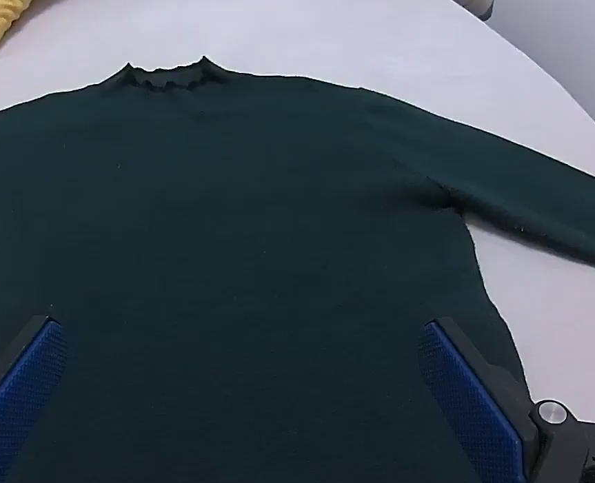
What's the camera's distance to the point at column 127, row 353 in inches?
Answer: around 9.5 inches
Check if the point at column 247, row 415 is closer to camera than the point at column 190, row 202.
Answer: yes
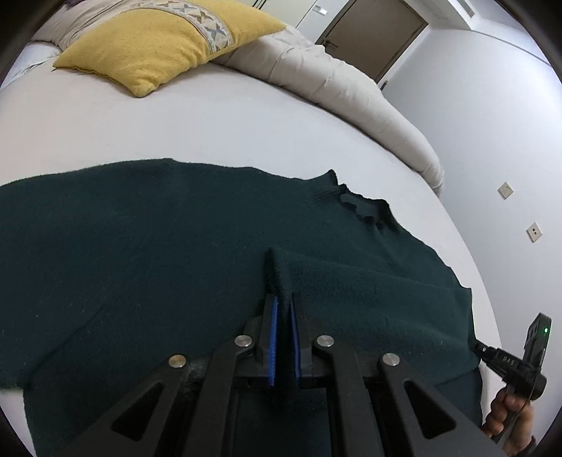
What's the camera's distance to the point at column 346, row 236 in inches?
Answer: around 7.7 inches
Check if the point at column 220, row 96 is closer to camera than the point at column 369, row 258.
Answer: no
